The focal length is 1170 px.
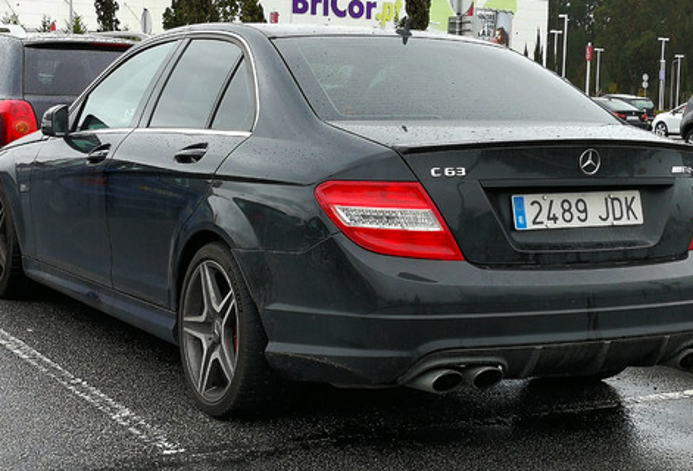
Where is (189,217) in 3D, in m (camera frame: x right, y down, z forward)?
(-0.62, -0.07, 4.61)

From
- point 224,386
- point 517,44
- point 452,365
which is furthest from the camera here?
point 517,44

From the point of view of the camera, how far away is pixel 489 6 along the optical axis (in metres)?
68.2

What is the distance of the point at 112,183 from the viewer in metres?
5.36

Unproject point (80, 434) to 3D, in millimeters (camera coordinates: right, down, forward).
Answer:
(-988, 739, 4389)

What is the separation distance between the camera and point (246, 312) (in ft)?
14.0

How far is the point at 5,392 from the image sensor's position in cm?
500

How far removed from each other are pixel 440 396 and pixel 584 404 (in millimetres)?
616

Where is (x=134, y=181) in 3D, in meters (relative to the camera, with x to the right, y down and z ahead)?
(-0.93, -0.24, 5.13)

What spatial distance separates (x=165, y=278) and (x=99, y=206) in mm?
799

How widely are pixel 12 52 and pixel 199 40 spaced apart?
4.28 m

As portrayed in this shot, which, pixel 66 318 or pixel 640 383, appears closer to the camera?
pixel 640 383

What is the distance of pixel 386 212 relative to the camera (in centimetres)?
383

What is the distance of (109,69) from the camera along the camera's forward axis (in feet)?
20.1

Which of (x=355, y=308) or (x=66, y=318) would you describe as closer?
(x=355, y=308)

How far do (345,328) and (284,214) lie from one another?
1.54ft

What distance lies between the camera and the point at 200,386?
4.68 meters

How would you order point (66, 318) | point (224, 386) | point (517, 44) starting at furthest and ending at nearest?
point (517, 44) → point (66, 318) → point (224, 386)

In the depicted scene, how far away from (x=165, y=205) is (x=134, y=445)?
1.04 meters

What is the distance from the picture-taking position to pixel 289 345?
4074 mm

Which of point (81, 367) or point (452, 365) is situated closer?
point (452, 365)

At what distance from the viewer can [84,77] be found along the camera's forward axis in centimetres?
921

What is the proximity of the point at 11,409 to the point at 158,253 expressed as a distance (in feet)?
2.79
